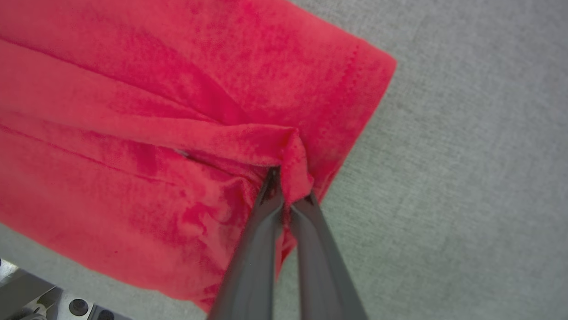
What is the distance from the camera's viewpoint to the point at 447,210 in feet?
0.359

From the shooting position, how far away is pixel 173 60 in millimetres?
95

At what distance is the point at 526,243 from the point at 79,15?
0.241m

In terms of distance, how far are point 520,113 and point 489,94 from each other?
0.020 meters

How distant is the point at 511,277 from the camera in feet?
0.380

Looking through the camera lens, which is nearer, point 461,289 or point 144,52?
point 144,52

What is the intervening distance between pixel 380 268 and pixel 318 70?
0.098 metres

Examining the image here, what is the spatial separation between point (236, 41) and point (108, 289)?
0.133 meters

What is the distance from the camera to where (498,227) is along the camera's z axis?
0.112 m

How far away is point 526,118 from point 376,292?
0.114 m

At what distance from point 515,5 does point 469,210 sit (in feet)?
0.337

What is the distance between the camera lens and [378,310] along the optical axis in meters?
0.114

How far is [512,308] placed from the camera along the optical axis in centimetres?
11.8

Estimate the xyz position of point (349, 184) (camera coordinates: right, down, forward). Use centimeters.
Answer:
(3.0, 1.1, 10.5)

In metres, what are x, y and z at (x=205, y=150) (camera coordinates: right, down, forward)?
(-0.033, -0.004, 0.095)

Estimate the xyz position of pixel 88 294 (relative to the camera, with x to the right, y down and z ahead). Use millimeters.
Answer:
(-98, 67, 108)

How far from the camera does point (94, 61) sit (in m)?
0.096

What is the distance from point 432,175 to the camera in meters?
0.107

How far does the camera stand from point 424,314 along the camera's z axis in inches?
4.55
